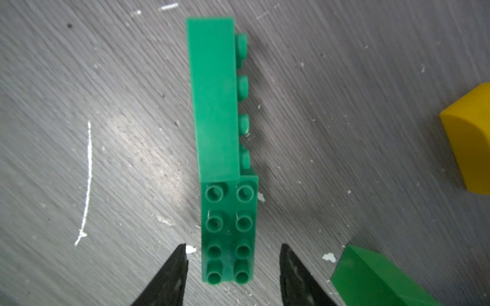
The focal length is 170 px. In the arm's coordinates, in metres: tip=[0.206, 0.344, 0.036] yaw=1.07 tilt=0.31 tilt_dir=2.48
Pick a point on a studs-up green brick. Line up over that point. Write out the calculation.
Studs-up green brick: pixel (229, 230)
Going straight down, the gripper lands at: (238, 252)
Offset right in the image ≈ -0.005 m
Offset up in the image ≈ 0.013 m
Image right, in the arm's axes = (cos(yaw), sin(yaw)) = (cos(1.07), sin(1.07)) = (0.480, 0.877)
Image up, in the arm's axes = (-sin(yaw), cos(yaw)) = (-0.877, 0.480)
Move = offset right × image right + offset up × image up = -0.005 × (0.480, 0.877) + 0.013 × (-0.877, 0.480) = (-0.014, 0.002) m
Target = tip + move = (0.206, 0.344) + (-0.014, 0.002) = (0.192, 0.346) m
Length of the move = √((-0.014)² + 0.002²) = 0.014 m
Lined up to begin with (within 0.02 m)? 0.014 < 0.02, so yes
